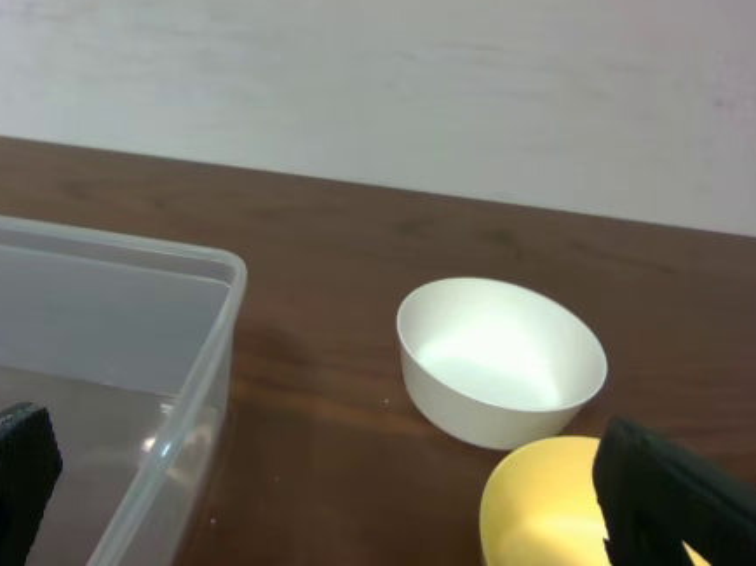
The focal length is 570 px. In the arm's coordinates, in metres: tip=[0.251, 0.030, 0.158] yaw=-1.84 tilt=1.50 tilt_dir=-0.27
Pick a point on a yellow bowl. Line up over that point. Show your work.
Yellow bowl: pixel (540, 511)
Going straight down, the gripper lands: below the picture
Gap right in the picture ~ 0.111 m
Gap up in the picture ~ 0.113 m
Picture right, in the arm's axes = (cos(yaw), sin(yaw)) = (cos(-1.84), sin(-1.84)) = (-0.266, -0.964)
Picture up, in the arm's axes = (-sin(yaw), cos(yaw)) = (0.964, -0.266)
Move = gap right * picture right + gap up * picture up = 0.111 * (-0.266, -0.964) + 0.113 * (0.964, -0.266) = (0.079, -0.137) m
Target = tip + move = (0.251, 0.030) + (0.079, -0.137) = (0.330, -0.107) m
Distance to move = sqrt(0.079**2 + (-0.137)**2) = 0.158 m
Lined up before moving (within 0.02 m)? 0.158 >= 0.02, so no
